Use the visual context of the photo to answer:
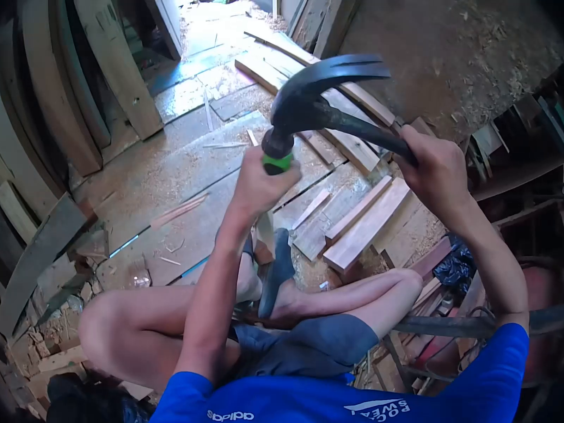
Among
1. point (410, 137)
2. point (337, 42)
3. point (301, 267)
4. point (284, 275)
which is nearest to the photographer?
point (410, 137)

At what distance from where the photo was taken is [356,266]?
66.8 centimetres

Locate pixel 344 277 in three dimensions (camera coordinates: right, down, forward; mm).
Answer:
(200, 210, 652)

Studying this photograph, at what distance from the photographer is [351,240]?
0.653 m

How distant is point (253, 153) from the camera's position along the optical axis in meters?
0.243

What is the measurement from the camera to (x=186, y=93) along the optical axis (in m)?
0.713

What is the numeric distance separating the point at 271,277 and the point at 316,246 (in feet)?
0.661

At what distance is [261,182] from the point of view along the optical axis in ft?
0.808

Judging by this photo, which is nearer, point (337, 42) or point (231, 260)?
point (231, 260)

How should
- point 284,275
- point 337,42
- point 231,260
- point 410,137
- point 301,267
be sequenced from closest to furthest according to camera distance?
point 410,137 → point 231,260 → point 284,275 → point 301,267 → point 337,42

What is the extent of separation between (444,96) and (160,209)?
3.711 feet

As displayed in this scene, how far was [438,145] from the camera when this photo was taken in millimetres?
167

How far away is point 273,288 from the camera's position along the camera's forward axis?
541mm

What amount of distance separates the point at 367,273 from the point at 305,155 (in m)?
0.482

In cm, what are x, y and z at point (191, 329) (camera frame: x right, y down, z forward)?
(-13.4, 17.7, 27.0)

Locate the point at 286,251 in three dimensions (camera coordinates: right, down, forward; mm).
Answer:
(12, 108, 573)

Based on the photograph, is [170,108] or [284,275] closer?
[284,275]

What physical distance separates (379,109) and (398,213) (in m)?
0.447

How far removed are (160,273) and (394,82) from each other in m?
1.169

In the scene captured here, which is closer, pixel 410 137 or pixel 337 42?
pixel 410 137

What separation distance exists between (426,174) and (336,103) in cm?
73.6

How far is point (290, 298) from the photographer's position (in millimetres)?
553

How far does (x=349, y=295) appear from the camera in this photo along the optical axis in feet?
1.813
